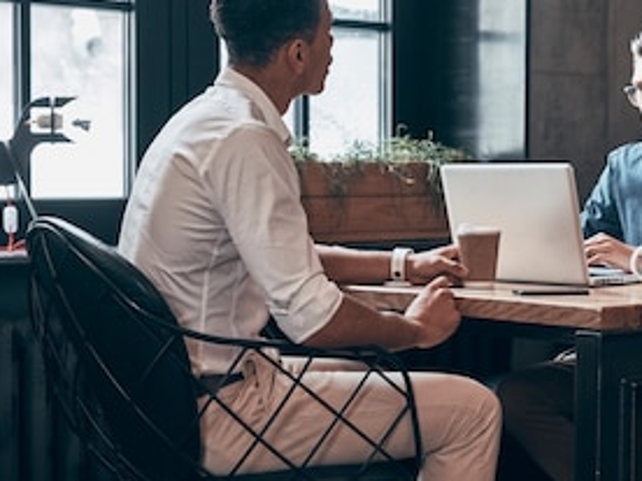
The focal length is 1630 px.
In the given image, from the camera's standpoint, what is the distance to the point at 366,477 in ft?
9.03

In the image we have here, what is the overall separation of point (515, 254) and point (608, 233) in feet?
2.55

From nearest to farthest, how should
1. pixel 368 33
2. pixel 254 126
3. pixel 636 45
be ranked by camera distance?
1. pixel 254 126
2. pixel 636 45
3. pixel 368 33

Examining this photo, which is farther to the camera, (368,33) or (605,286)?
(368,33)

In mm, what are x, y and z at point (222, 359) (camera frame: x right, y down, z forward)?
(-165, 199, 2754)

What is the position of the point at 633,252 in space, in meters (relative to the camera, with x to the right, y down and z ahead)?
(0.65, 0.02, 3.35)

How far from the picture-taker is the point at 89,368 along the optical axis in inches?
105

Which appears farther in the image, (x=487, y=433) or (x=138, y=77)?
(x=138, y=77)

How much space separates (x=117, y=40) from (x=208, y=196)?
148 centimetres

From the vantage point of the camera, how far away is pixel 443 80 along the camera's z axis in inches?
187

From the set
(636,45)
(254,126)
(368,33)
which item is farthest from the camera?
(368,33)

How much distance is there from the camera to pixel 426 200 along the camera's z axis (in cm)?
423

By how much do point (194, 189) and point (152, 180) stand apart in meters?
0.10

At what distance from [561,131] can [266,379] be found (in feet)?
6.83

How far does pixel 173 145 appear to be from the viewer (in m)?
2.73

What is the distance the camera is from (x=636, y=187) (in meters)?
3.68

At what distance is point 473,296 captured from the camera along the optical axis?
2853mm

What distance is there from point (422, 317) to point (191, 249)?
0.41 m

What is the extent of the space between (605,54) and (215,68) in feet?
3.99

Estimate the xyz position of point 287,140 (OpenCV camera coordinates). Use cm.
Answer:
(-6, -17, 282)

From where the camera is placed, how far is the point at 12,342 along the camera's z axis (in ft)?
12.0

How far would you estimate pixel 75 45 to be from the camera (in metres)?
4.00

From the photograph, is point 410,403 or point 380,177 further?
point 380,177
